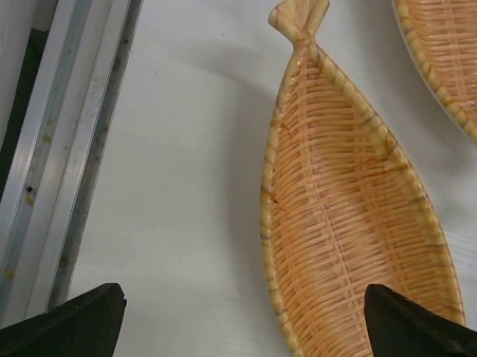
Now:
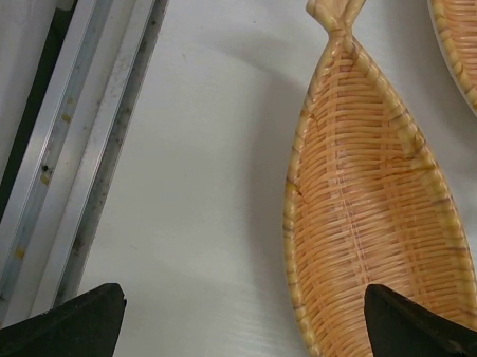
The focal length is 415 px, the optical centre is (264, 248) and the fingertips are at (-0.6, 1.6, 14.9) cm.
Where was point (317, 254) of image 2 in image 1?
[298, 258]
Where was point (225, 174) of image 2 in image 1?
[202, 186]
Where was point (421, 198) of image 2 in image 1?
[397, 197]
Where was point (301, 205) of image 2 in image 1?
[278, 212]
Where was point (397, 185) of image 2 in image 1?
[373, 186]
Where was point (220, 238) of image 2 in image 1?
[201, 248]
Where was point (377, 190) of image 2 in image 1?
[353, 192]
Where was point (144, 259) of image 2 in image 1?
[129, 273]
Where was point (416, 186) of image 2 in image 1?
[391, 186]
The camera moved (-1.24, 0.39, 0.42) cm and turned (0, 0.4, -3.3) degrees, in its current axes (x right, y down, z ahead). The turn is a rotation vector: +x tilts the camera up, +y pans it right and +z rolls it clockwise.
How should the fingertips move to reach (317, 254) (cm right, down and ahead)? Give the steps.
In image 1: (298, 258)
Lens distortion: small
With the camera's turn undone = (298, 258) rotated by (0, -0.4, 3.3) degrees = (294, 260)
Shift in x = 294 − 317 = -23 px
Pixels from centre = 294 − 264 = 30 px
Depth = (focal length × move right − pixels from centre × move ahead) / shift = (415 × (-1.24) − 30 × 0.42) / (-23) = (-514.6 − 12.6) / (-23) = -527.2 / (-23) = 22.9 cm
Right of the camera = (x − centre x) × depth / focal length = (317 − 264) × 22.9 / 415 = 2.9 cm
Down from the camera = (y − centre y) × depth / focal length = (254 − 248) × 22.9 / 415 = 0.3 cm
From the fingertips = (right, down, depth) − fingertips = (2.9, 0.3, 22.9) − (-0.6, 1.6, 14.9) = (3.5, -1.3, 8.0) cm
Is that point where the fingertips would close? no
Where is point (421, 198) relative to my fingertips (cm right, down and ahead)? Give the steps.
In image 1: (397, 197)
Lens distortion: small
With the camera's turn undone = (397, 197) rotated by (0, -0.4, 3.3) degrees = (397, 205)
Shift in x = 397 − 421 = -24 px
Pixels from centre = 397 − 264 = 133 px
Depth = (focal length × move right − pixels from centre × move ahead) / shift = (415 × (-1.24) − 133 × 0.42) / (-24) = (-514.6 − 55.86) / (-24) = -570.46 / (-24) = 23.8 cm
Right of the camera = (x − centre x) × depth / focal length = (421 − 264) × 23.8 / 415 = 9.0 cm
Down from the camera = (y − centre y) × depth / focal length = (198 − 248) × 23.8 / 415 = -2.9 cm
From the fingertips = (right, down, depth) − fingertips = (9.0, -2.9, 23.8) − (-0.6, 1.6, 14.9) = (9.6, -4.5, 8.9) cm
Is that point where the fingertips would close? no
